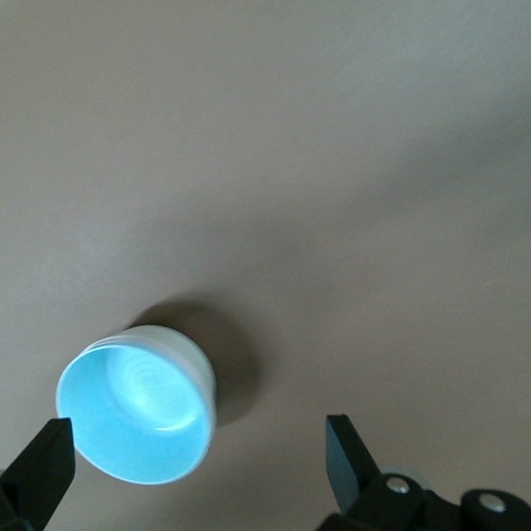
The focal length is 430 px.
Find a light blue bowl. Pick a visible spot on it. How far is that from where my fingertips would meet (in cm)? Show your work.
Where the fingertips would meet: pixel (200, 423), depth ≈ 16.4 cm
Light blue bowl: pixel (135, 393), depth ≈ 34.4 cm
Ahead = object depth - fingertip depth = 34.4 - 16.4 = 18.0 cm
Right of the fingertips ≈ -6.4 cm
Down from the fingertips ≈ 4.2 cm
Straight-line distance = sqrt(ahead^2 + right^2 + down^2) = sqrt(18.0^2 + (-6.4)^2 + 4.2^2) = 19.6 cm
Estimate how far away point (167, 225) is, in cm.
32.4
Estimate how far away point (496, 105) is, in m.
0.254
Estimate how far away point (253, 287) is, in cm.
32.6
